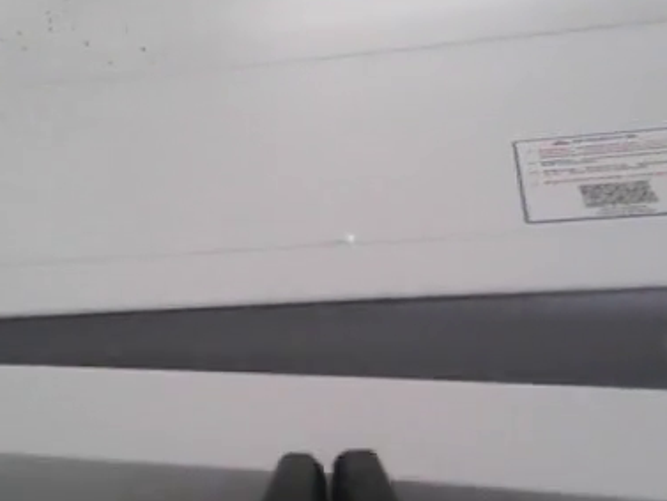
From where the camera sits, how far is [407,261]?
0.620 feet

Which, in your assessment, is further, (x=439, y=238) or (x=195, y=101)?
(x=195, y=101)

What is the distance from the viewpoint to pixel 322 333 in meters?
0.178

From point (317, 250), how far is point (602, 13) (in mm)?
289

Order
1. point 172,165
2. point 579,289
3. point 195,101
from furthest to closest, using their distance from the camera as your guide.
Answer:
point 195,101 > point 172,165 > point 579,289

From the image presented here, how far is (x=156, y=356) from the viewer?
18.7cm

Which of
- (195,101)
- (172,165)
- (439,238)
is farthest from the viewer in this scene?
(195,101)

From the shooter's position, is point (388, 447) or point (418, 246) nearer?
point (388, 447)

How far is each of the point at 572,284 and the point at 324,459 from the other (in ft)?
0.233

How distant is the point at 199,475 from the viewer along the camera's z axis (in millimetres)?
125

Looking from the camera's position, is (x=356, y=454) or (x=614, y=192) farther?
(x=614, y=192)

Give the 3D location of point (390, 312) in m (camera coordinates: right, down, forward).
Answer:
(0.011, 0.012, 0.174)

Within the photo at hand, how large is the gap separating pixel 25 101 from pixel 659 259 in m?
0.356

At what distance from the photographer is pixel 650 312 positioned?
0.165 meters

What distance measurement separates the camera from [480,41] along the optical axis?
0.427 m

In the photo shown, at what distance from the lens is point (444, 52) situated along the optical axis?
1.356 ft

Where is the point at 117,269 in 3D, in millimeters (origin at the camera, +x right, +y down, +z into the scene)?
(-52, 5, 208)

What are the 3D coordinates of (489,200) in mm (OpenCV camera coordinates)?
(38, -12, 215)

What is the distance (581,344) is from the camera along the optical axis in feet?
0.557

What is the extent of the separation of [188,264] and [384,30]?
27.9 cm

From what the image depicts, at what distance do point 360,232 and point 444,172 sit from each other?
45 millimetres

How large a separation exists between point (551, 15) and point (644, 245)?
285mm

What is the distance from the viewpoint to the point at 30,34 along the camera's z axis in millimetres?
486
